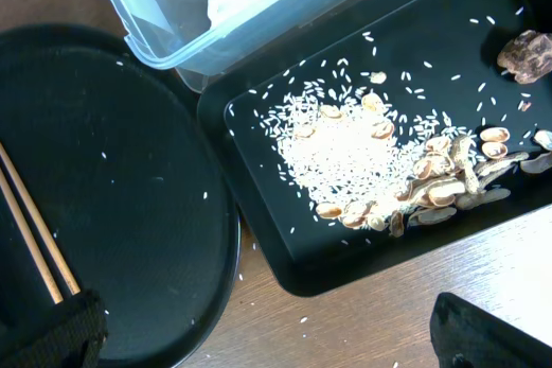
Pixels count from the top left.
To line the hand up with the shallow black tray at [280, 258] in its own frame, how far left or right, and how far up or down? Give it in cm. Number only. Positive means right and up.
1.1, -11.5
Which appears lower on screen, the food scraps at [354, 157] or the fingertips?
The fingertips.
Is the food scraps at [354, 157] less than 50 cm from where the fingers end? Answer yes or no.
Yes.
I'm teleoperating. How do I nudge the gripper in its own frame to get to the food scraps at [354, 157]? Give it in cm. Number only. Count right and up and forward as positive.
7.3, -3.1, 20.3
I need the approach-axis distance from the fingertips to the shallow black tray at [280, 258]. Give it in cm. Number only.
17.5
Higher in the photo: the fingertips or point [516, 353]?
The fingertips.
